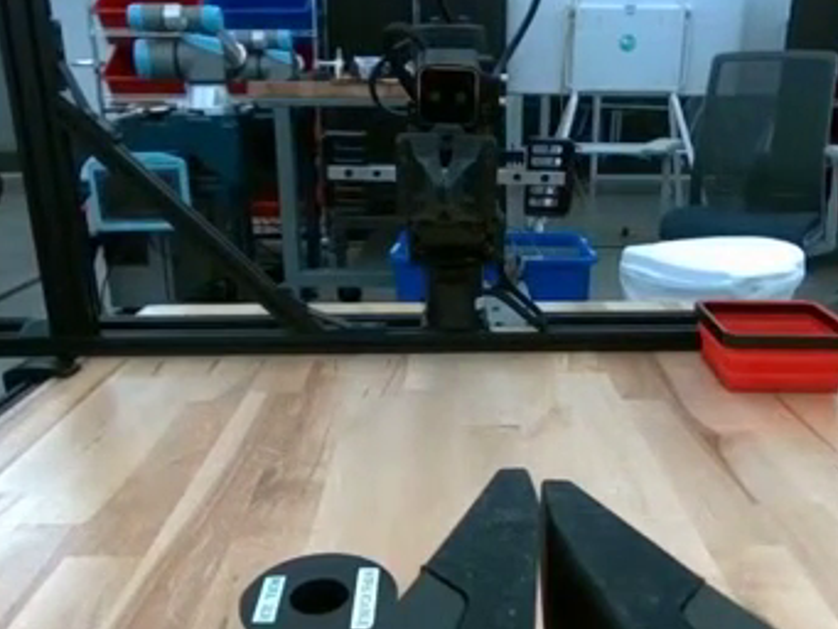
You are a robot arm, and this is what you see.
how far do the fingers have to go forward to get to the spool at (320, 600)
The spool at (320, 600) is 7.8 in ahead.

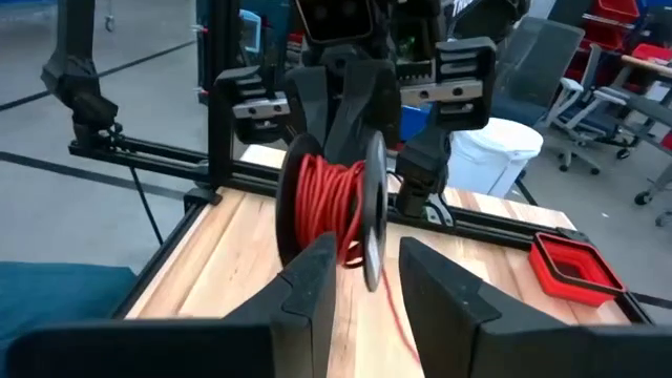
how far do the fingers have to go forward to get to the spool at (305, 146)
The spool at (305, 146) is 2.0 in ahead.

